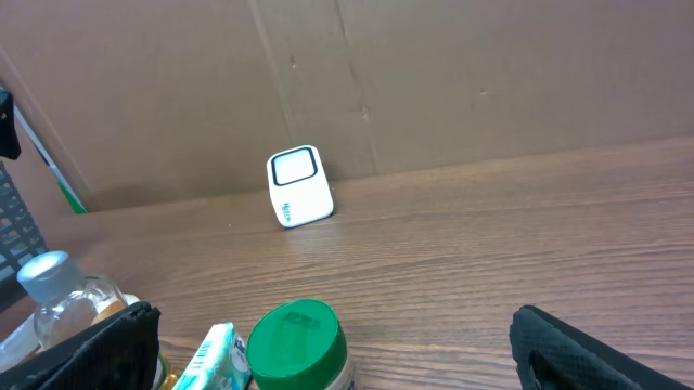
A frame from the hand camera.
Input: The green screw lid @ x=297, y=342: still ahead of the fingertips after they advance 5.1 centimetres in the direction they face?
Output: Yep.
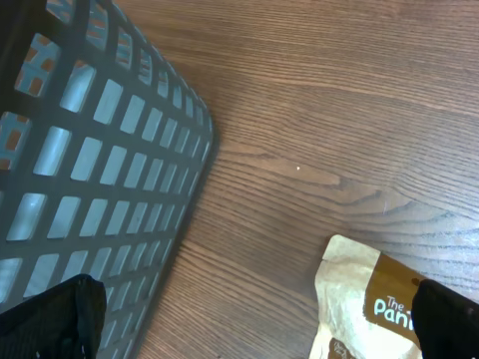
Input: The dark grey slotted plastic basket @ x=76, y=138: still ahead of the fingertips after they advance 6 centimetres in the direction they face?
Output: Yep.
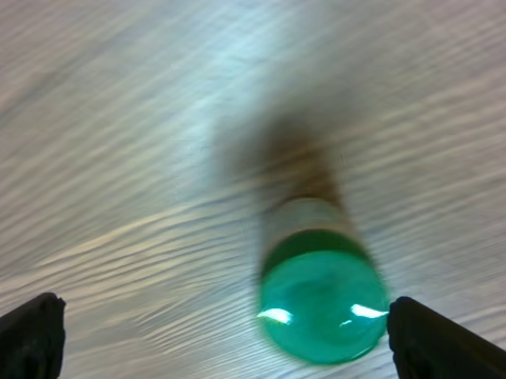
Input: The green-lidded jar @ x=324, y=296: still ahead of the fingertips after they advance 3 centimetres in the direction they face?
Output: Yep.
